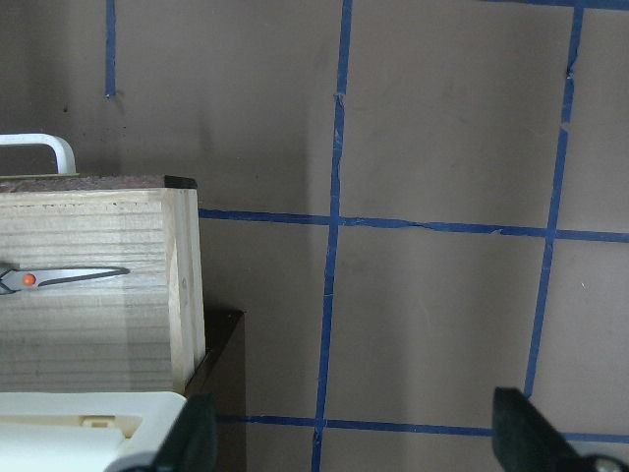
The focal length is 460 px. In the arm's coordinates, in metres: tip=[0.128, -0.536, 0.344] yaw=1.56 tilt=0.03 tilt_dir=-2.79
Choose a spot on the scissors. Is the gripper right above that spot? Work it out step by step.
Scissors: pixel (14, 280)
Where the gripper would land: (331, 261)
Error right in the picture ≈ -0.274 m
Error up in the picture ≈ 0.005 m (measured parallel to the ground, though from here the point appears below the landing spot)
Picture right, in the arm's axes = (cos(yaw), sin(yaw)) = (cos(1.56), sin(1.56)) = (0.011, 1.000)
Picture up, in the arm's axes = (-sin(yaw), cos(yaw)) = (-1.000, 0.011)
Move = error right · picture right + error up · picture up = -0.274 · (0.011, 1.000) + 0.005 · (-1.000, 0.011) = (-0.008, -0.274) m
New position = tip + move = (0.128, -0.536) + (-0.008, -0.274) = (0.120, -0.810) m
Distance to move = √((-0.008)² + (-0.274)²) = 0.274 m
Lined up (within 0.02 m)? 0.274 ≥ 0.02, so no
